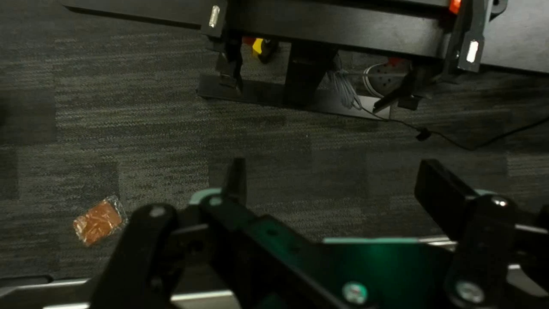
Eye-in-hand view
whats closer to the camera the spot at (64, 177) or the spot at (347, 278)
the spot at (347, 278)
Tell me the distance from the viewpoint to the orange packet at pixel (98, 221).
about 119.3 centimetres
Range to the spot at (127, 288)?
about 7.5 centimetres
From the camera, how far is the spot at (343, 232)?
about 118.9 centimetres
